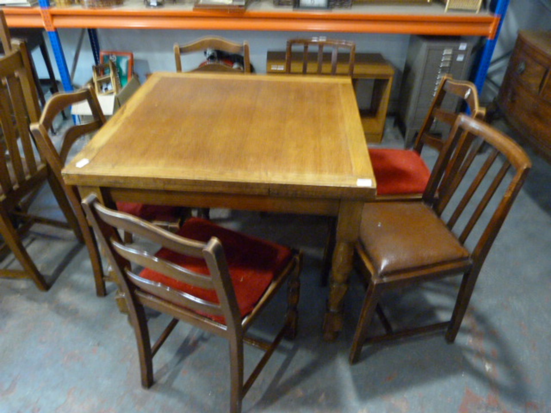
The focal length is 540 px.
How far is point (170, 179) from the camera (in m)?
1.52
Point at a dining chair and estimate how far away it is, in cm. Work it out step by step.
Position in the image: (437, 226)
Endpoints: (349, 358), (506, 136)
Apparent size = √((506 − 349)² + (358 − 136)²) = 272 px
Physical size ≈ 87.8 cm
Depth = focal length × physical size / apparent size = 540 × 87.8 / 272 = 174.3 cm
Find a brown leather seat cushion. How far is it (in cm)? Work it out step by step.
Position in the image: (406, 237)
Endpoints: (361, 227), (468, 251)
Apparent size = √((468 − 361)² + (251 − 227)²) = 110 px
Physical size ≈ 35.1 cm
Depth = focal length × physical size / apparent size = 540 × 35.1 / 110 = 172.3 cm
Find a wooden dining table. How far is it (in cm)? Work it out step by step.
Position in the image: (238, 154)
Endpoints: (97, 132), (373, 176)
Apparent size = √((373 − 97)² + (176 − 132)²) = 279 px
Physical size ≈ 85.6 cm
Depth = focal length × physical size / apparent size = 540 × 85.6 / 279 = 165.7 cm
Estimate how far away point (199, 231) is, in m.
1.75
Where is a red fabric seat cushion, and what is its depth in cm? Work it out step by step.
Position in the image: (239, 260)
Endpoints: (143, 270), (283, 268)
Apparent size = √((283 − 143)² + (270 − 268)²) = 140 px
Physical size ≈ 42.8 cm
Depth = focal length × physical size / apparent size = 540 × 42.8 / 140 = 165.1 cm
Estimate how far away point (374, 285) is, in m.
1.64
